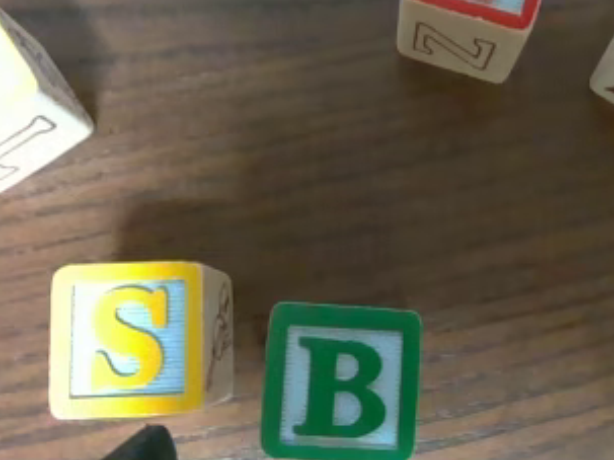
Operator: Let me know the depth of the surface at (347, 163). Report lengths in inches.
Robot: about 6.6 inches
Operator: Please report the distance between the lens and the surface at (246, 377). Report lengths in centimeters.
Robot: about 16.1 centimeters
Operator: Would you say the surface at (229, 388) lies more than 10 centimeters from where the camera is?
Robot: yes
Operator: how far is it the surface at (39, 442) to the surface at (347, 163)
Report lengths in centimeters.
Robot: about 9.9 centimeters
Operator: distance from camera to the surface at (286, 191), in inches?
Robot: about 6.6 inches
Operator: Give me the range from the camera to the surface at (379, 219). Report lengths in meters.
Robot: about 0.164 meters
